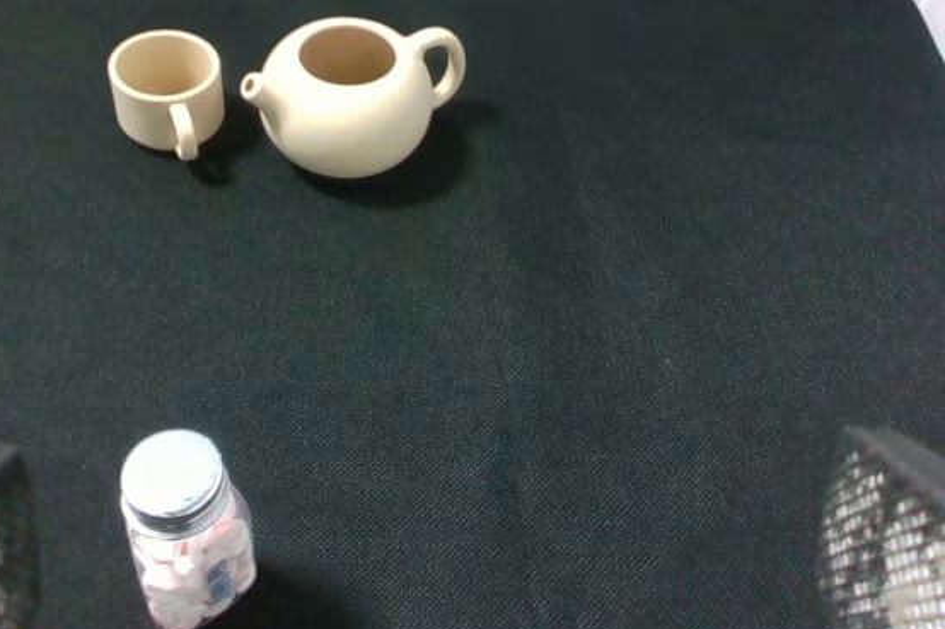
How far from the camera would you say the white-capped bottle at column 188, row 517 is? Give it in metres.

Approx. 0.32 m

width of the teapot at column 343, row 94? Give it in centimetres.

Approx. 9 cm

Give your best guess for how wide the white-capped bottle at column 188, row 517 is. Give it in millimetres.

Approx. 41 mm

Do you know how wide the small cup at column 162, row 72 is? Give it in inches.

Approx. 2 in

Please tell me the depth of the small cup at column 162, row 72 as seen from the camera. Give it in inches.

Approx. 22 in

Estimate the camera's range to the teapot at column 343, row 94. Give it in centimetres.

Approx. 49 cm

